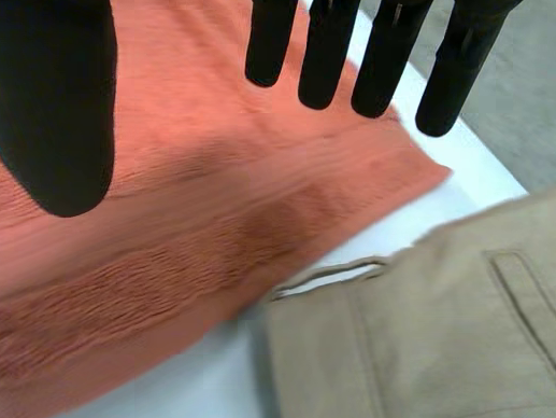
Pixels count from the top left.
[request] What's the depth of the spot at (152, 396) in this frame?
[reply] Roughly 16.1 cm.
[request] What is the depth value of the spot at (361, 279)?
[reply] Estimated at 18.1 cm.
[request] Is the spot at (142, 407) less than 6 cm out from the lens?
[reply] No.
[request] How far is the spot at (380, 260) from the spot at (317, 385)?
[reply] Somewhere around 6.1 cm.
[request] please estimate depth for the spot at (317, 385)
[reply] It's 16.0 cm away.
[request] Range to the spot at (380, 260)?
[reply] Estimated at 19.1 cm.
